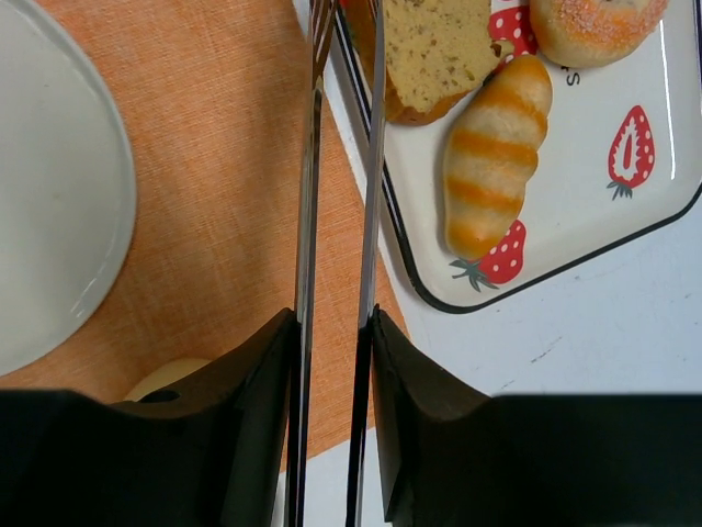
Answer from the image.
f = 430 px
Moving the bread seen at <496, 137> the least distance sideways to touch a side border, which border, right or left, would it touch? -> right
Which way, left or right, is the wrong direction to pan the camera to centre the bread seen at <496, 137>? -> left
Which way should the strawberry-printed tray seen at <618, 175> be pushed to move it toward the nearest side edge of the photo, right or left? -> right
If this photo were flipped vertically, which side would the strawberry-printed tray seen at <618, 175> be on, right or left? -> right
